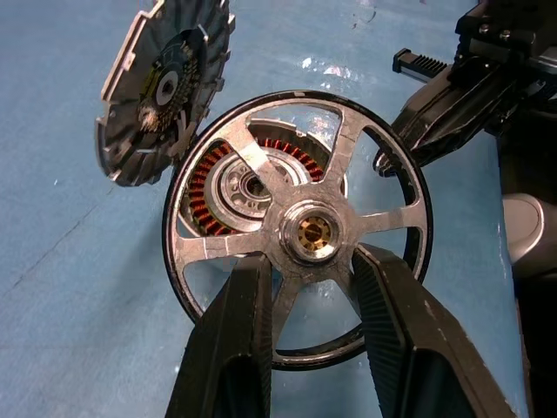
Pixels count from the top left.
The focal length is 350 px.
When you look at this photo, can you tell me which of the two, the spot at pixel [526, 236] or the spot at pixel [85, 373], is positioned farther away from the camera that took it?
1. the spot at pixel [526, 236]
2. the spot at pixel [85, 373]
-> 1
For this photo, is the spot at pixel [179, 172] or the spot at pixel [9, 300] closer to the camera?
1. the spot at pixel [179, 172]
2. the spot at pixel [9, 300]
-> 1
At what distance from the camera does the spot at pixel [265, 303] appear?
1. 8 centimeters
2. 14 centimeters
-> 1
